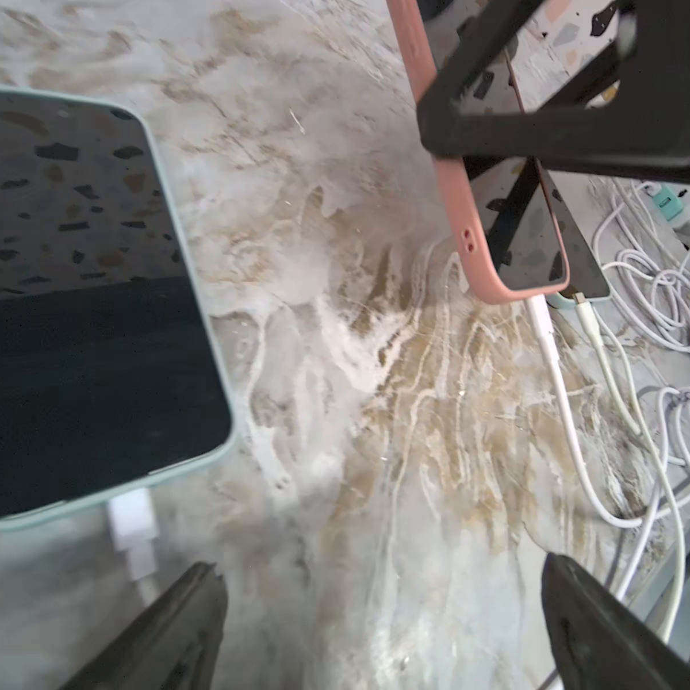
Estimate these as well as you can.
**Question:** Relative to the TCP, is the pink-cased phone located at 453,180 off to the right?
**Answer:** Yes.

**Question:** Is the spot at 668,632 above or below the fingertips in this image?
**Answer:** Below.

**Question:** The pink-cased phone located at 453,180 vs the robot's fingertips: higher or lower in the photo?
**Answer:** Higher.

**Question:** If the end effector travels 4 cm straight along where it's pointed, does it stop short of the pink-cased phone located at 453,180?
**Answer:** Yes.

